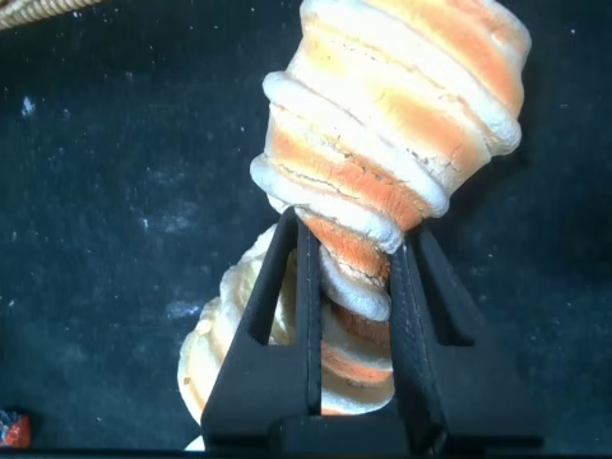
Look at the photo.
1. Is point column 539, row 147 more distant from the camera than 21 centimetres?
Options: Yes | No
No
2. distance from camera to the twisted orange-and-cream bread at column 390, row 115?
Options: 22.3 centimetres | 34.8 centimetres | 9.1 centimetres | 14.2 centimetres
9.1 centimetres
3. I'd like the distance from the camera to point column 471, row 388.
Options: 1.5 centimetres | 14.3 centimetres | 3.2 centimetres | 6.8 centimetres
6.8 centimetres
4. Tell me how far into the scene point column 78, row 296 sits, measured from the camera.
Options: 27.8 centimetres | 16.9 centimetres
16.9 centimetres
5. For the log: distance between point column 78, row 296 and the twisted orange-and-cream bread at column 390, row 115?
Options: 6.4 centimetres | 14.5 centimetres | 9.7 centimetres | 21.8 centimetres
14.5 centimetres
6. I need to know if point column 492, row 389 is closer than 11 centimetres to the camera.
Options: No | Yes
Yes
